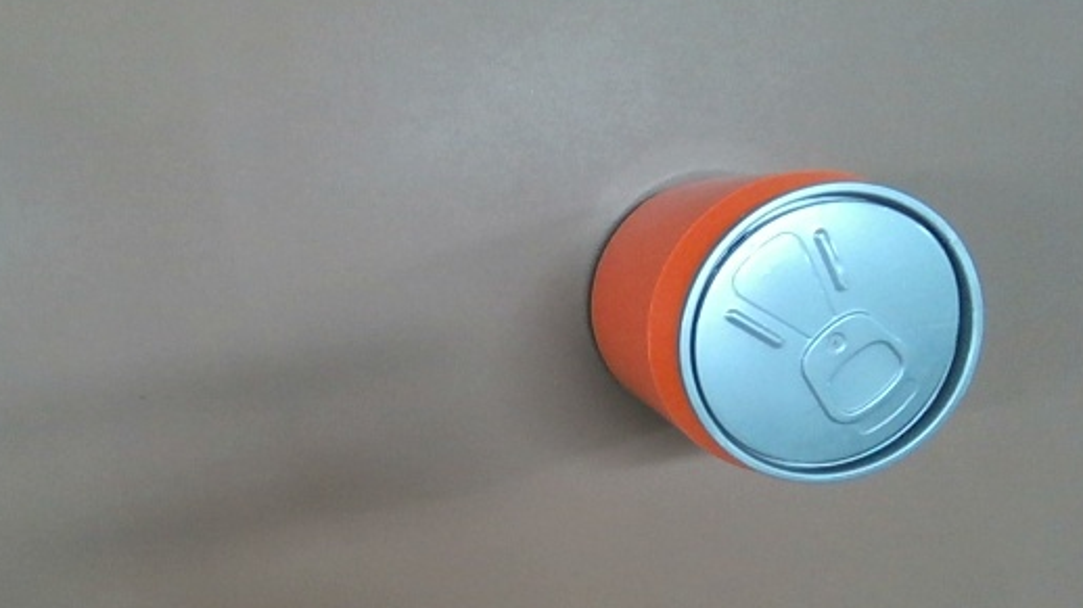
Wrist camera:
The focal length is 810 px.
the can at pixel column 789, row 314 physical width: 0.17 meters
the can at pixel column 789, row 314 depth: 0.43 meters
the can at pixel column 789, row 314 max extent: 0.24 meters
